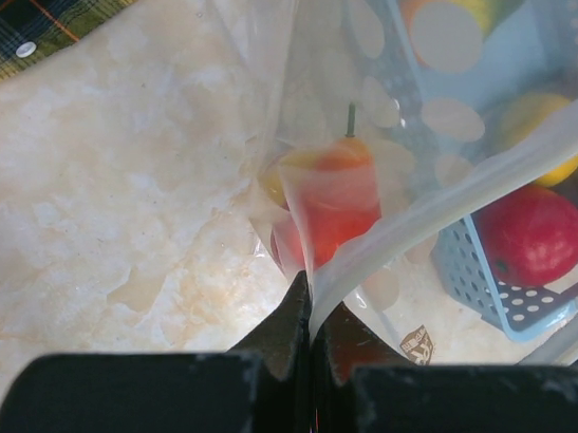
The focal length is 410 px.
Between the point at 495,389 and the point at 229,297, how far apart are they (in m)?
0.299

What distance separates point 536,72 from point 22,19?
38.7 centimetres

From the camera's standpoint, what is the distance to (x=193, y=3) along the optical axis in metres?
0.295

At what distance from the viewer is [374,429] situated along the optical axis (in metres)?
0.031

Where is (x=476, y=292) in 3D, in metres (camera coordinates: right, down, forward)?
(0.143, 0.058, 0.304)

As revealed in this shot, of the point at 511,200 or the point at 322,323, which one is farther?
the point at 511,200

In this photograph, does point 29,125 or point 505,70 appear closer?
point 29,125

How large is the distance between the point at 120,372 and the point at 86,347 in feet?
1.005

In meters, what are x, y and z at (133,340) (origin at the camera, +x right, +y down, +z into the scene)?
(-0.114, 0.091, 0.306)

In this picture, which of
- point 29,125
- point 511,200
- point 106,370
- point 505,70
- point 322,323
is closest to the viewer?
point 106,370

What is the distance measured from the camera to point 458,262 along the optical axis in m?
0.314

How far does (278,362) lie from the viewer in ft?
0.248

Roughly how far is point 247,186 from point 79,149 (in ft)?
0.381

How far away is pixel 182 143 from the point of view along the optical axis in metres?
0.302

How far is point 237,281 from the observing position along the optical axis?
32.0cm

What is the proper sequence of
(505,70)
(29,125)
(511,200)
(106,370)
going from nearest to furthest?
(106,370), (29,125), (511,200), (505,70)

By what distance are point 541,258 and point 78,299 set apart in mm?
338

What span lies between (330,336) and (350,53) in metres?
0.282

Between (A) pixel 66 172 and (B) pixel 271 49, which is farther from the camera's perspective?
(B) pixel 271 49

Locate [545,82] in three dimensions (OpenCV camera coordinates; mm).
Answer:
(219, -114, 341)

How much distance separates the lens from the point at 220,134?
1.008 feet

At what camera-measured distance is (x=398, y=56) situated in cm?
32.5

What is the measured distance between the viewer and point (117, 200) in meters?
0.295
